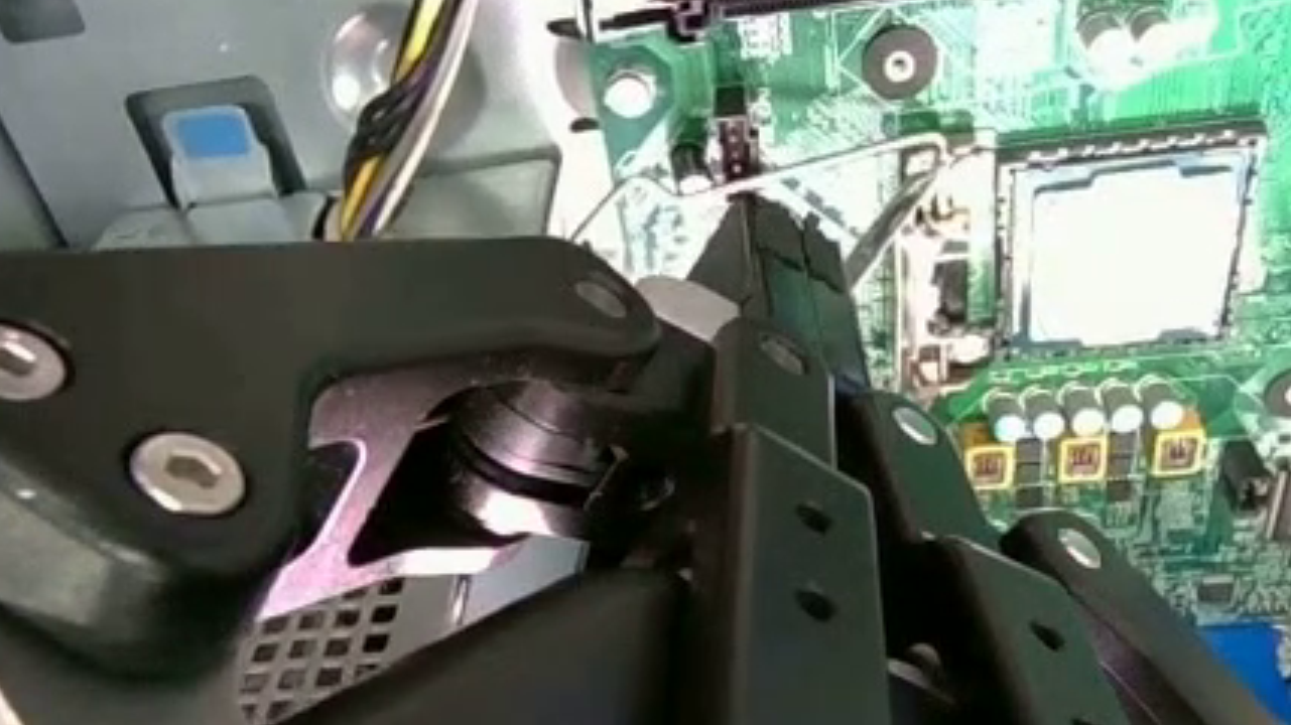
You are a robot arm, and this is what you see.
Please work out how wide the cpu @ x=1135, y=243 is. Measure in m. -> 0.040
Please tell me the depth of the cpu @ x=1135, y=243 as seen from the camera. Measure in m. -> 0.205
